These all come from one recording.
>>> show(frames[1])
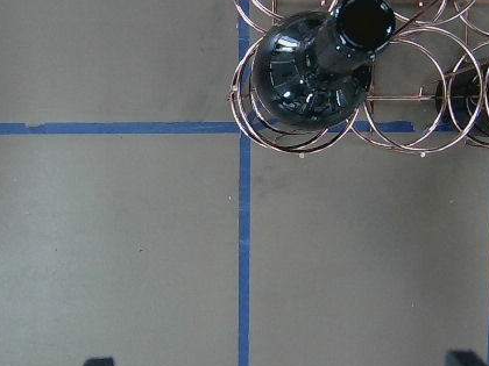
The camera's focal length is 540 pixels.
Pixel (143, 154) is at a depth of 469 mm.
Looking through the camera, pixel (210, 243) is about 483 mm away.
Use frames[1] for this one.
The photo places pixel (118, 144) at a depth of 467 mm.
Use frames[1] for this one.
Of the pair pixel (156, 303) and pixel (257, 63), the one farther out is pixel (156, 303).
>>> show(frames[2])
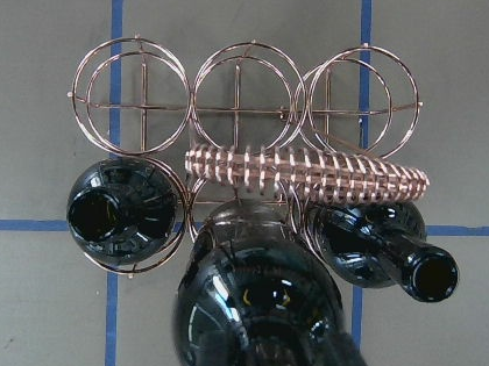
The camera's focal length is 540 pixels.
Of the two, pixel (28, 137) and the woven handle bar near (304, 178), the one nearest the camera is the woven handle bar near (304, 178).
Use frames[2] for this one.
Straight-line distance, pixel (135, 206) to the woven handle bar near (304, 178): 137 mm.
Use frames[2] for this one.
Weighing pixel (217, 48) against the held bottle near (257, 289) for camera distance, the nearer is the held bottle near (257, 289).
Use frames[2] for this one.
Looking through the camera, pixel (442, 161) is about 526 mm away.
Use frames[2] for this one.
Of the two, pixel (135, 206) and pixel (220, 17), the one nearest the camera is pixel (135, 206).
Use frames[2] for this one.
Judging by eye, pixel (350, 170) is 197 mm from the camera.
